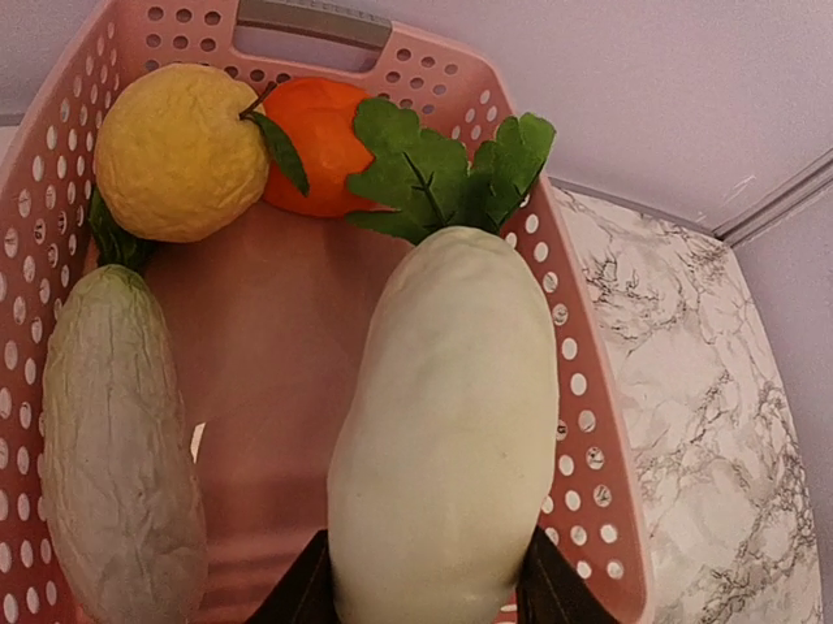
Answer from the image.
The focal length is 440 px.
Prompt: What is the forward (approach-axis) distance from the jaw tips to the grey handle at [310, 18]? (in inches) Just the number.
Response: 6.5

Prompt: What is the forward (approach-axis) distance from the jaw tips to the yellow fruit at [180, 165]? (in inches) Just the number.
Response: 3.0

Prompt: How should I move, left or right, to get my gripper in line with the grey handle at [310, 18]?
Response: left

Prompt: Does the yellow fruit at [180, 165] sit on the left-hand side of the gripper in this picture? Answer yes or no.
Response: Yes.

